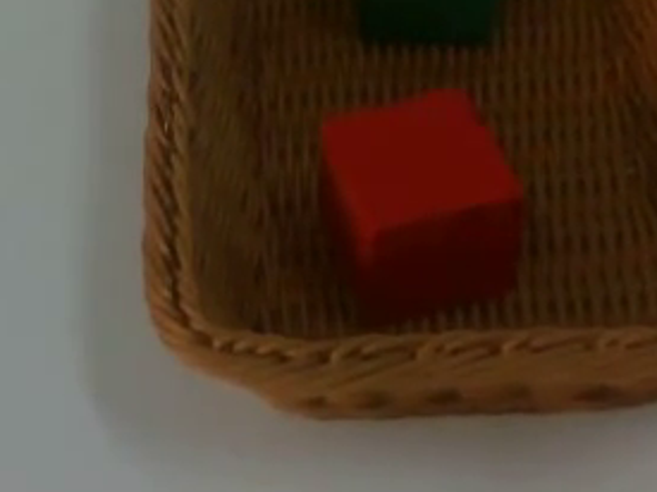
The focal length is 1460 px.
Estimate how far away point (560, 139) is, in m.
0.514
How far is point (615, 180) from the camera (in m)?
0.501
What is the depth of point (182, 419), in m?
0.468
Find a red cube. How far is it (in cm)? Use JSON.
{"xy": [419, 185], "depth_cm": 44.2}
